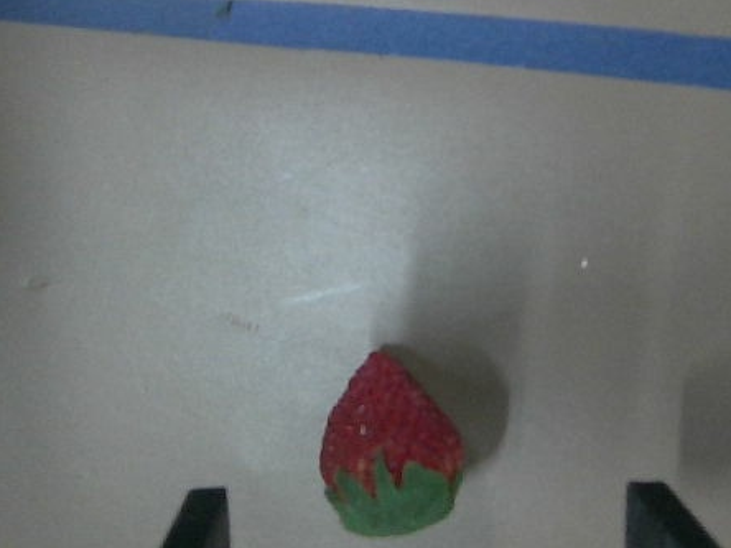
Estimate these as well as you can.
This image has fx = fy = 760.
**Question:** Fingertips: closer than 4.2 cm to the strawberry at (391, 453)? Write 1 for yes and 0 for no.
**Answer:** 1

